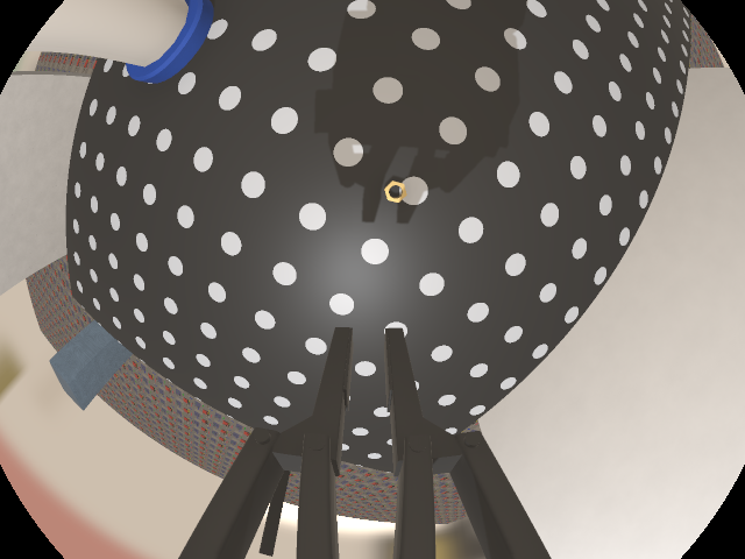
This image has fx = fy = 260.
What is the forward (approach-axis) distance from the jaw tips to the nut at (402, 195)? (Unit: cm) Still 7.9 cm.
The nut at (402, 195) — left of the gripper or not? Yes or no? no
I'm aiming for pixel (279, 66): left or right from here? Pretty sure it's left.
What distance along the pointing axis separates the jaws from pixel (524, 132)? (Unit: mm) About 86 mm, forward only.
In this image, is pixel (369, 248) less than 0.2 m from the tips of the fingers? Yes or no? yes
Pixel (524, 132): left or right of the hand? right
